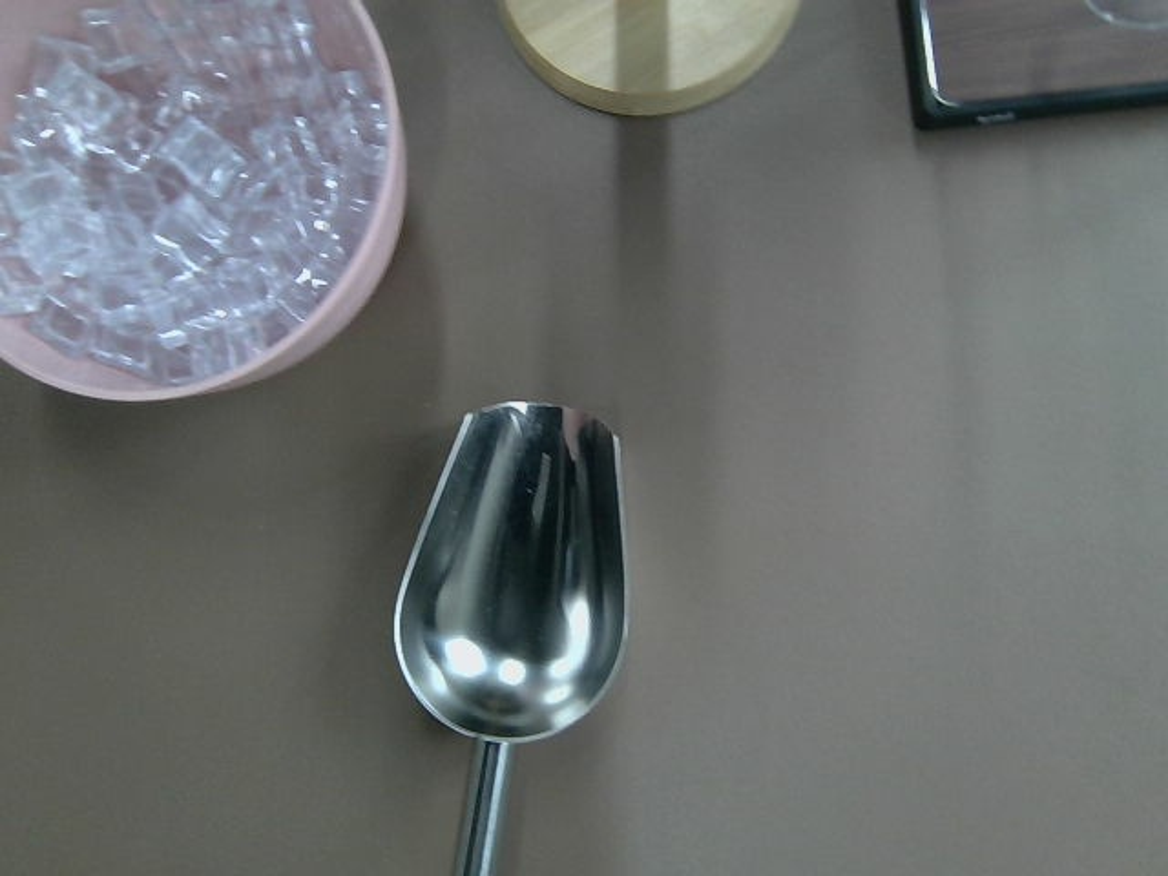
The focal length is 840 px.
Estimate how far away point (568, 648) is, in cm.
36.5
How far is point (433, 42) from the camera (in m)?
0.42
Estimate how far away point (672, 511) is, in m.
0.40
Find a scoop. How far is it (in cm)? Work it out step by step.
Location: (508, 621)
Edge pixels: (395, 638), (623, 638)
Span in the image = 623 - 395 = 228 px
True span ≈ 9.7 cm
Distance = focal length × true span / span in the image = 840 × 9.7 / 228 = 35.7 cm
